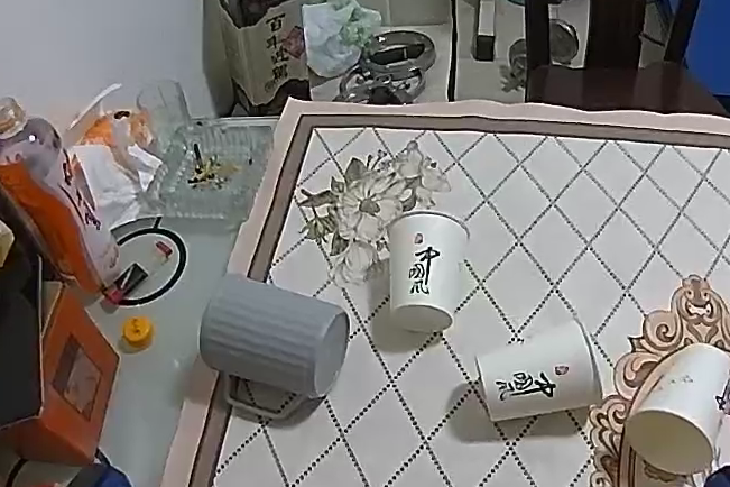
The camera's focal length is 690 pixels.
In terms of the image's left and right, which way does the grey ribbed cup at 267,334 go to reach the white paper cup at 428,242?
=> right
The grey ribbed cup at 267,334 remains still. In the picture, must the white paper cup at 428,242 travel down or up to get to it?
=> down
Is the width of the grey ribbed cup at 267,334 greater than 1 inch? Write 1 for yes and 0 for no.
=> 1
